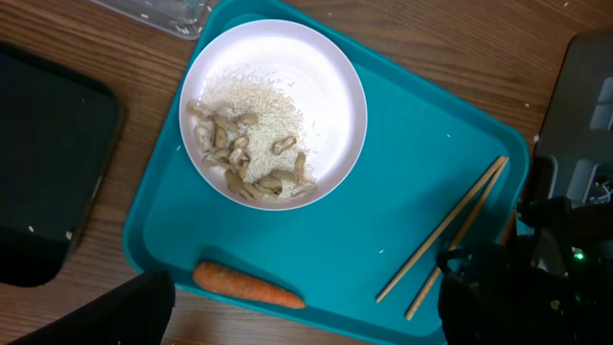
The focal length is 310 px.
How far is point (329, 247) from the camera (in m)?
0.357
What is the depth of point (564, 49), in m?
0.399
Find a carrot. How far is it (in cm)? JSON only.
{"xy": [217, 278], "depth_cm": 30.5}
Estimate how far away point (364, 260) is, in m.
0.368
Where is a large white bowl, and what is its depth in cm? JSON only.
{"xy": [275, 46], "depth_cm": 31.0}
